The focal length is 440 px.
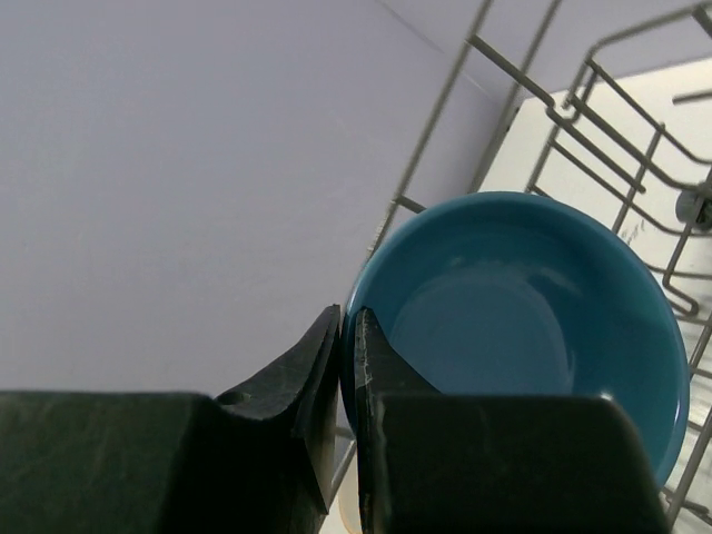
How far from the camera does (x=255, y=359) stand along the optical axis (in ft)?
1.935

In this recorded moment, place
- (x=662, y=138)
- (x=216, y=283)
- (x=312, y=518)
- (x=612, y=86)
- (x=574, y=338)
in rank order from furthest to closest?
(x=216, y=283) > (x=662, y=138) > (x=612, y=86) > (x=574, y=338) > (x=312, y=518)

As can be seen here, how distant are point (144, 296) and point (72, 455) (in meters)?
0.552

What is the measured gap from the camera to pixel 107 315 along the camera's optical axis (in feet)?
1.682

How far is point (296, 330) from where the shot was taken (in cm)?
60.2

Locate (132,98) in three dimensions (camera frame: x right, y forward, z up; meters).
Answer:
(-0.259, 0.484, 0.186)

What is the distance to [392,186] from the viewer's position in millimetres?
612

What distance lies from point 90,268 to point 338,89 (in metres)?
0.369

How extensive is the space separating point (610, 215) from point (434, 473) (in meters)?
0.428

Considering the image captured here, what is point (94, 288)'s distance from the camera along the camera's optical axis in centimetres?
50.1

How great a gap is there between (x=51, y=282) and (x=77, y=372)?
111mm

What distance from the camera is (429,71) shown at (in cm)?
59.9

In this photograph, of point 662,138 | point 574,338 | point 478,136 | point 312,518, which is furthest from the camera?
point 478,136

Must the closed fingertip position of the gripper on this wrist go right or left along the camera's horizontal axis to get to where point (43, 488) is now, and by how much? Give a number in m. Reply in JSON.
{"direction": "left", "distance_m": 0.017}

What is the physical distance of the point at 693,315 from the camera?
300 millimetres

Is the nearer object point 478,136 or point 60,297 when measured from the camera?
point 60,297

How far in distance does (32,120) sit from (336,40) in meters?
0.352

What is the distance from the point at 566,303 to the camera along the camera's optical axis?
173 millimetres

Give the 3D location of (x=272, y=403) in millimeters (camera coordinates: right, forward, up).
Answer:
(-15, 71, -23)

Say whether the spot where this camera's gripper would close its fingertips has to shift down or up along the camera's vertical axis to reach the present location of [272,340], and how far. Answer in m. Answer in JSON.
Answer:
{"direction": "down", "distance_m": 0.085}

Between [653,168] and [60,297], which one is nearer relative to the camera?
[653,168]

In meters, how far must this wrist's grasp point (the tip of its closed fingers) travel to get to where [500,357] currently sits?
0.067

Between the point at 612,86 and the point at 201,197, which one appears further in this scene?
the point at 201,197

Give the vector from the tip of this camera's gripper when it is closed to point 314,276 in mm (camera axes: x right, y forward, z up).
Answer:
(-63, 447, 3)

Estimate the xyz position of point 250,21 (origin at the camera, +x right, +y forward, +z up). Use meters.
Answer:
(-0.134, 0.512, 0.287)

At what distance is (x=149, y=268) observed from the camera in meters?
0.523

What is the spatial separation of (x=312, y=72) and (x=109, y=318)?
15.23 inches
